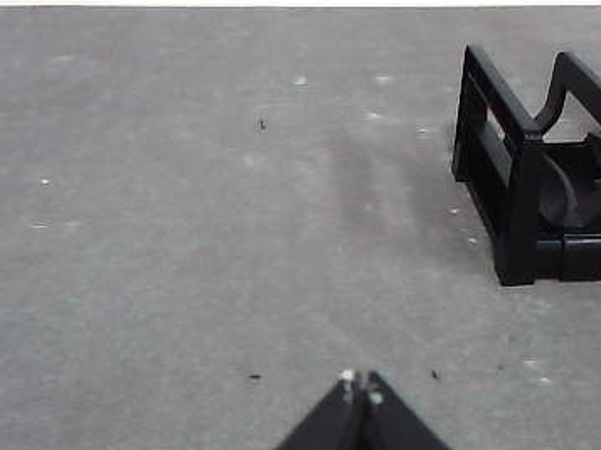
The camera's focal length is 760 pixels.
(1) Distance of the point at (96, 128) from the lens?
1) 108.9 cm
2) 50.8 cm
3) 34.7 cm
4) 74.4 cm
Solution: 2) 50.8 cm
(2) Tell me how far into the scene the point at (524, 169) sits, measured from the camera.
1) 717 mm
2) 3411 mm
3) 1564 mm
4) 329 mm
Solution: 4) 329 mm
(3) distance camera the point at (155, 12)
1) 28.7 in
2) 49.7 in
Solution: 1) 28.7 in
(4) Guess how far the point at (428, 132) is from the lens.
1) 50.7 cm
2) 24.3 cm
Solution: 1) 50.7 cm
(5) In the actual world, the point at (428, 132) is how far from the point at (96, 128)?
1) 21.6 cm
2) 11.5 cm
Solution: 1) 21.6 cm
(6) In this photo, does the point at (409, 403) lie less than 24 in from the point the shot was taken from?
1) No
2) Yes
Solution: 2) Yes
